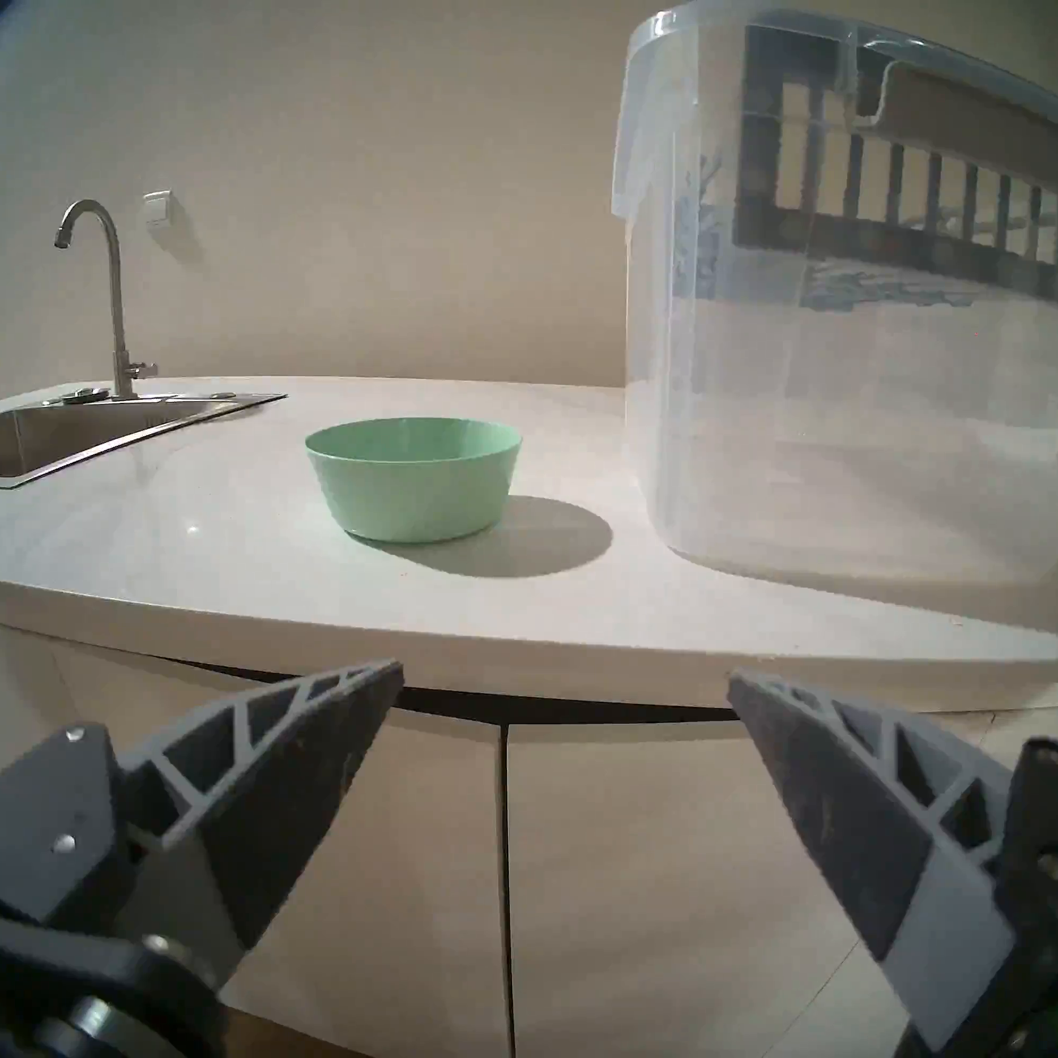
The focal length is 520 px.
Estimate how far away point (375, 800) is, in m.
0.20
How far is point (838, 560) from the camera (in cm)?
24.9
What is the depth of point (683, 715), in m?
0.19
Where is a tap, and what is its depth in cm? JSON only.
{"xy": [126, 373], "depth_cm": 68.8}
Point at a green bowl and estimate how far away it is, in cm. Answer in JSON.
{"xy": [401, 479], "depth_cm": 23.7}
